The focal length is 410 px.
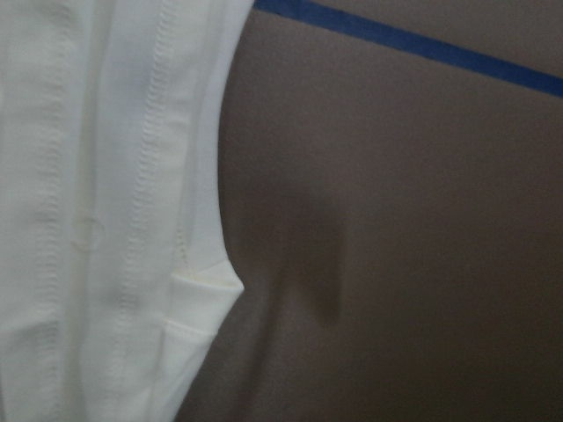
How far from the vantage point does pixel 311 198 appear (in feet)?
0.628

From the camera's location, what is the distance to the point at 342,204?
0.196 meters

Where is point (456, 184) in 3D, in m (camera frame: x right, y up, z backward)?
(0.091, 0.013, -0.212)

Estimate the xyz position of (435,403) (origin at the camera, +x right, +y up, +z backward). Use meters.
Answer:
(0.082, -0.103, -0.217)

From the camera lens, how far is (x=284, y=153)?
0.612 feet

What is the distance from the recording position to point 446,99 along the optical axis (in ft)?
0.680

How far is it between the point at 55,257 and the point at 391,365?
0.539 ft

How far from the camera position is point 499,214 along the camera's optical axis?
22.0cm

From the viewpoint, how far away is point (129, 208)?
166 mm

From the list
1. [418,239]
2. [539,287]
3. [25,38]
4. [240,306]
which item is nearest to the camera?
[25,38]

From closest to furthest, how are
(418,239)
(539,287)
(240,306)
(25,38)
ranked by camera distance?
(25,38) → (240,306) → (418,239) → (539,287)

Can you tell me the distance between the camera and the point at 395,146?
201 millimetres

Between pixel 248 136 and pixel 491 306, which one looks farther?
pixel 491 306

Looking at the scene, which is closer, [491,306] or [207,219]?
[207,219]

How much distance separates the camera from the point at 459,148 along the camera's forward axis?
8.31 inches

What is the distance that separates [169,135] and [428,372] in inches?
6.94

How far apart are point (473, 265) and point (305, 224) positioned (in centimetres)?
9.8

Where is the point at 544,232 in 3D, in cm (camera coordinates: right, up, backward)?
(14.8, -1.3, -22.9)

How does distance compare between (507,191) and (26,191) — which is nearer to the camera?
(26,191)

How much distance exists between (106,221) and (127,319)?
0.042 m

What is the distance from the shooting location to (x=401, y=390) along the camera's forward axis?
0.211 meters

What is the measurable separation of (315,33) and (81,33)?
9.8 cm

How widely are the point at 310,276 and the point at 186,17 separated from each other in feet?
0.413
